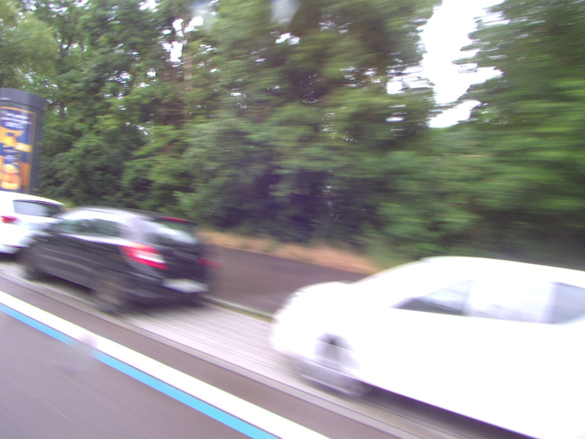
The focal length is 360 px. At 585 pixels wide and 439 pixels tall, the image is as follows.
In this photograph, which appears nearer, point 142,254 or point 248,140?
point 142,254

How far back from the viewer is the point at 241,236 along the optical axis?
14256 millimetres

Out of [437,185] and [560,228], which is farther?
[437,185]

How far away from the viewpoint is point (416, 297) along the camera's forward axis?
3.32m

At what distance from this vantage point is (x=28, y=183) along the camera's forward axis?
14.0 meters

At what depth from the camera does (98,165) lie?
17914 millimetres

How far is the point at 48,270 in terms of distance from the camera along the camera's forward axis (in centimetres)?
597

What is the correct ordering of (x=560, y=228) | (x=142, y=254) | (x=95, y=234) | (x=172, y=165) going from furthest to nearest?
1. (x=172, y=165)
2. (x=560, y=228)
3. (x=95, y=234)
4. (x=142, y=254)

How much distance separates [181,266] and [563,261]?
8.87 metres

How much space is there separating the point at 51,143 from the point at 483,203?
28.0 metres

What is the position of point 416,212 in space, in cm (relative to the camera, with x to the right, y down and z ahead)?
(368, -21, 1066)

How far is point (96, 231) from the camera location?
6.60 metres

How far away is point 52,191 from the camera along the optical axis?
2329 cm

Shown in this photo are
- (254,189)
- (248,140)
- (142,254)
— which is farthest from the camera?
(254,189)

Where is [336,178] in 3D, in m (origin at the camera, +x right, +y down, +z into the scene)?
(1.28, -1.14, 10.54)

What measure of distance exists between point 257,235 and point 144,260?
8.76 metres

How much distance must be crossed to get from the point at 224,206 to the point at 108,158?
744 centimetres

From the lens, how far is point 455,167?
9.66m

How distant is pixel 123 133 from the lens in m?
19.7

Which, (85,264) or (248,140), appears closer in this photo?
(85,264)

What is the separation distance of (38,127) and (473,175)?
1550 cm

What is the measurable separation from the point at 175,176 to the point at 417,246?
35.5 feet

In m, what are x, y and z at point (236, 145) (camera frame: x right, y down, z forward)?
(-1.76, -2.26, 11.46)
